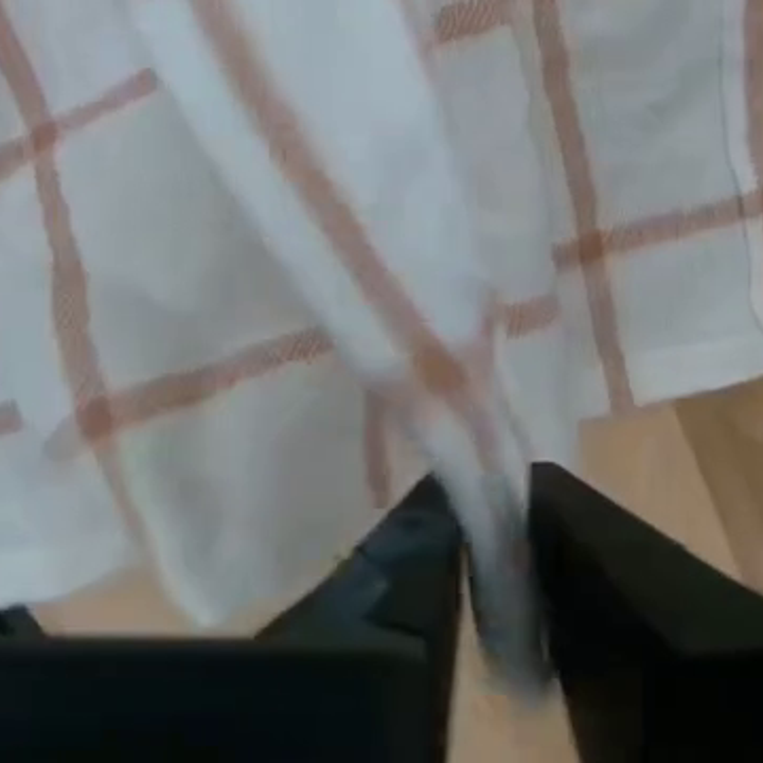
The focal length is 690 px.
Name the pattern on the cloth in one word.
Checked

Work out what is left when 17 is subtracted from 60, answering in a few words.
43 is left.

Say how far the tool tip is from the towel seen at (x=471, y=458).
Around 1.5 cm, I'd say.

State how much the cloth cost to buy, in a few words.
Can't tell from the photo.

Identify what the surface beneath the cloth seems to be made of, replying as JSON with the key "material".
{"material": "wood"}

